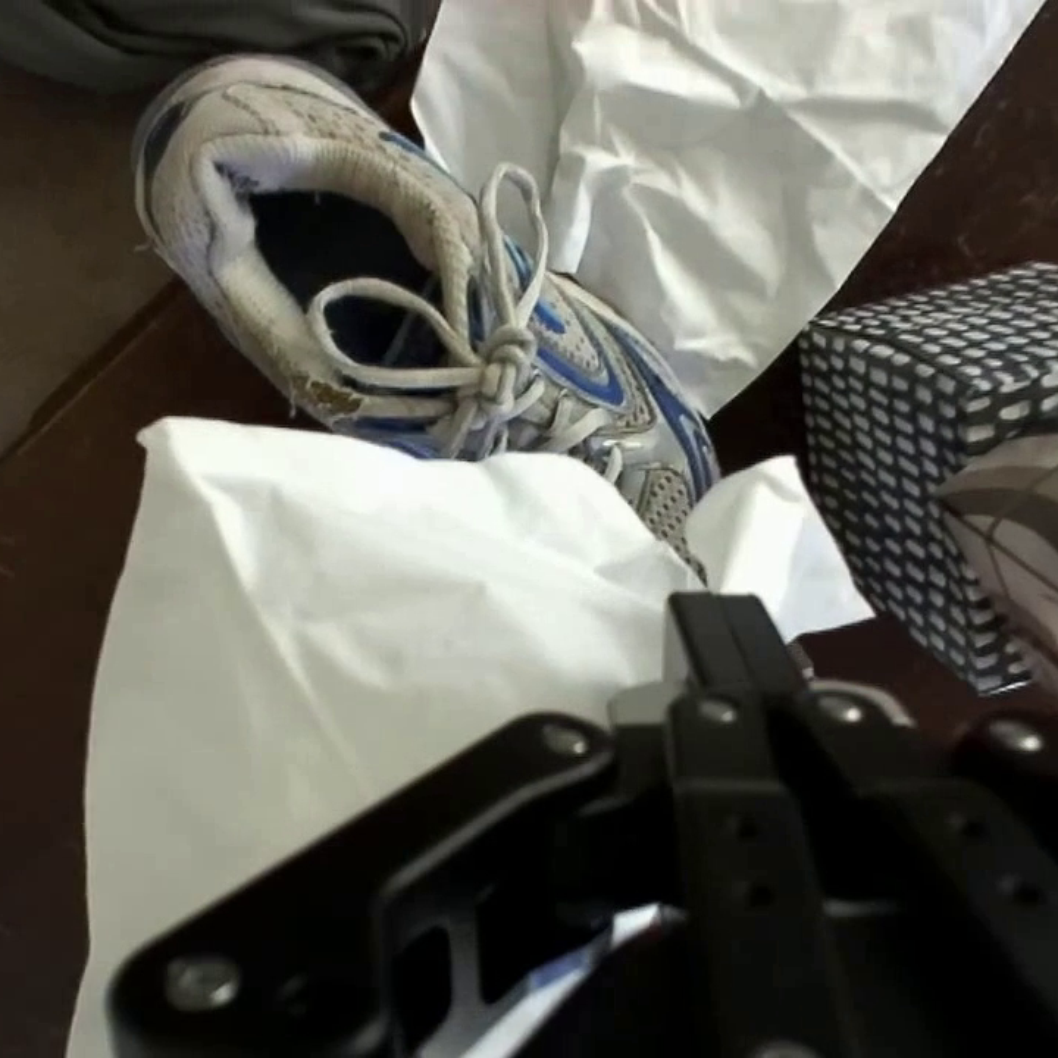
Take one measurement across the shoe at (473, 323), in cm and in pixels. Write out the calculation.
Physical size ≈ 22.3 cm
Opposite edges: (134, 155), (710, 441)
Size in the image = √((710 − 134)² + (441 − 155)²) = 643 px
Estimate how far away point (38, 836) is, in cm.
47.6
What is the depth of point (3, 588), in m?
0.434
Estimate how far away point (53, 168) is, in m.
1.090
